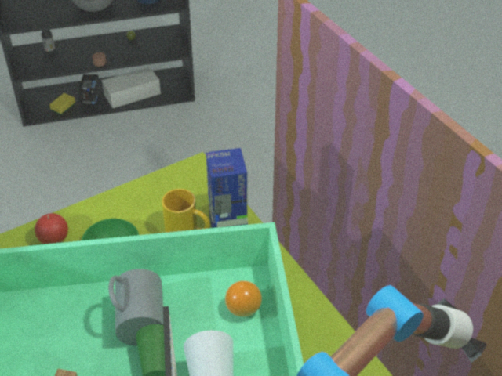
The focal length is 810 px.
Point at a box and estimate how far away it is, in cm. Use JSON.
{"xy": [227, 188], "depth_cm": 162.3}
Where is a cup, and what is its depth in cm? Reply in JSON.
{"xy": [151, 349], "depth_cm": 146.0}
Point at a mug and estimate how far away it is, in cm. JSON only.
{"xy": [183, 218], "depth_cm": 167.5}
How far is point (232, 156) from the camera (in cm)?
163.5
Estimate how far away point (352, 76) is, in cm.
162.8
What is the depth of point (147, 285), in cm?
153.1
